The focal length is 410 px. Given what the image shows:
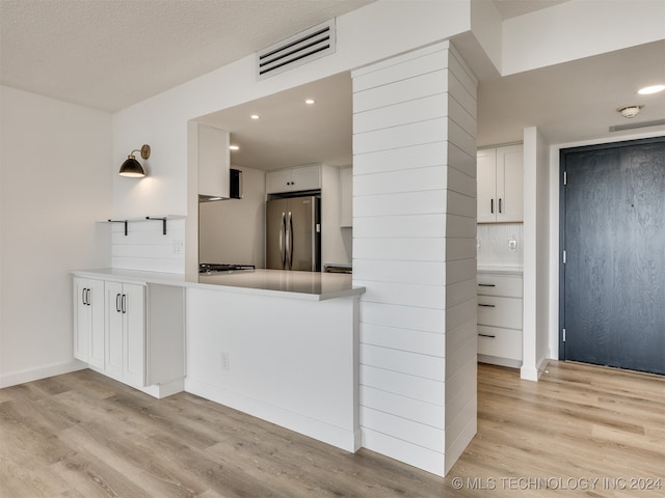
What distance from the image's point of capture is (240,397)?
274 cm

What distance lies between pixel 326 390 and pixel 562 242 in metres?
2.98

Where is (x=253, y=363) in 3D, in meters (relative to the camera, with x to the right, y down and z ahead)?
(-0.52, 0.76, 2.69)

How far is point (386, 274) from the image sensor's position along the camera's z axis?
2.16 m

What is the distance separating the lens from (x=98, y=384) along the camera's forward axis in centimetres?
329

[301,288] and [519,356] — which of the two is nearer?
[301,288]

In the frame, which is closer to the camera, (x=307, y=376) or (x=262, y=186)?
(x=307, y=376)

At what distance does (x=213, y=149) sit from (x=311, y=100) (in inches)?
43.0

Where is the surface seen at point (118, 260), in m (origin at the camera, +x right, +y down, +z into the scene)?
(-2.03, 0.11, 3.88)

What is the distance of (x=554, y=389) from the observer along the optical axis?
3223mm

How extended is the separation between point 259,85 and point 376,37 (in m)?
0.90

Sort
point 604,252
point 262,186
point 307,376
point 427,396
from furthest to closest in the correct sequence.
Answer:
point 262,186 → point 604,252 → point 307,376 → point 427,396

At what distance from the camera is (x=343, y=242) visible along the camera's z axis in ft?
17.7

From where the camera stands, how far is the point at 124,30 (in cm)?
241

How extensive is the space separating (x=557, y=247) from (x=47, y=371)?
4.80 m

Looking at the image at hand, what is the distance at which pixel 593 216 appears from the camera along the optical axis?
386 centimetres

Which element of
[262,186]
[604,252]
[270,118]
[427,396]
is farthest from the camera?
[262,186]

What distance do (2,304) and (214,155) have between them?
80.2 inches

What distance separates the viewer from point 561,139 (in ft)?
12.5

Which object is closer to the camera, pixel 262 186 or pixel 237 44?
pixel 237 44

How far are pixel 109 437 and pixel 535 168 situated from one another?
364cm

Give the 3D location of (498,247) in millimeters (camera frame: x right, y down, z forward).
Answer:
(1741, -16, 4293)

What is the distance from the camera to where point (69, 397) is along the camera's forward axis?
3006 millimetres
